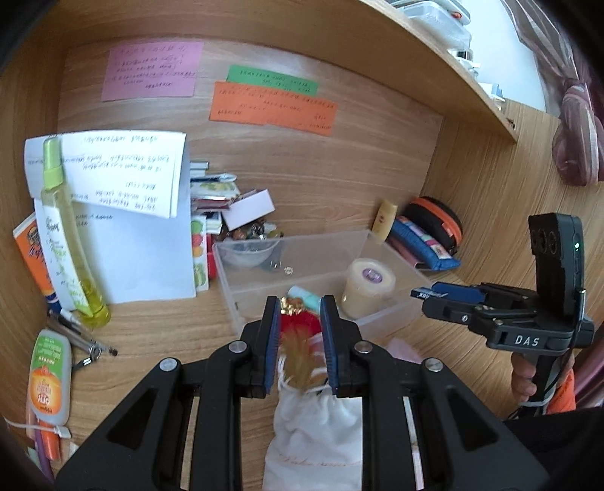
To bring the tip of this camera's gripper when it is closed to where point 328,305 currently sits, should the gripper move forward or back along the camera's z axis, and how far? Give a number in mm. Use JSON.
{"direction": "back", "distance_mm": 23}

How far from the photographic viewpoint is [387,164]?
0.472 metres

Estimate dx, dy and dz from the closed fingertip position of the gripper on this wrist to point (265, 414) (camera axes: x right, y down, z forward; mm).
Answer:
(-35, 127, 46)

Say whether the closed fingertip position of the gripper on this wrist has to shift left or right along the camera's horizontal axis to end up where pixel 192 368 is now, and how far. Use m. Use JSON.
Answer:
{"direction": "left", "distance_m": 0.039}

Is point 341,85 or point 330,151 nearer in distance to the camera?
point 341,85

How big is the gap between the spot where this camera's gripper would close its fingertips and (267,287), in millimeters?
209

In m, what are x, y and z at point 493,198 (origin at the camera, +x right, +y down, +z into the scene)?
(0.418, -0.101, 0.374)

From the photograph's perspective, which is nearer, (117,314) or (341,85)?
(117,314)

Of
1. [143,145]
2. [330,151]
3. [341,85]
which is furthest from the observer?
[330,151]

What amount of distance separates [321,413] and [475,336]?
34.8 cm

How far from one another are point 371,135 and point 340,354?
1.456 ft

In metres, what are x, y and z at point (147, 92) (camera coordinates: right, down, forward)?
(-0.216, -0.212, 0.218)

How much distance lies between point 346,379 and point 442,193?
0.575 meters

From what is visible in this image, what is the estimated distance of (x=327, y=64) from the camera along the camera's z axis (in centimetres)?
29.8

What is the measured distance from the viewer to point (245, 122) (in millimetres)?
312

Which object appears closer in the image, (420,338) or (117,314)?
(117,314)

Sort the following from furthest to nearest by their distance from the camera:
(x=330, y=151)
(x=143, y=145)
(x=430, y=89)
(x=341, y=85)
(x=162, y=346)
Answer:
(x=330, y=151) → (x=341, y=85) → (x=430, y=89) → (x=162, y=346) → (x=143, y=145)

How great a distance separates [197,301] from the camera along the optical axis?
0.280m

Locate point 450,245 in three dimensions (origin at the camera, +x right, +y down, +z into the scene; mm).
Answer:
(328, 2, 441)

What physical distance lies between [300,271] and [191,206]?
202mm

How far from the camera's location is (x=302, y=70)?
0.961 ft

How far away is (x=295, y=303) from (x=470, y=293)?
7.94 inches

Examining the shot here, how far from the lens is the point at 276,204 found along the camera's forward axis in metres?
0.412

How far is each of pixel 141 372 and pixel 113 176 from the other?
193 millimetres

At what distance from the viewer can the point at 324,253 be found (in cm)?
36.7

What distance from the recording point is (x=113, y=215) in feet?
0.611

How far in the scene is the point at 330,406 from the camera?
13.3 centimetres
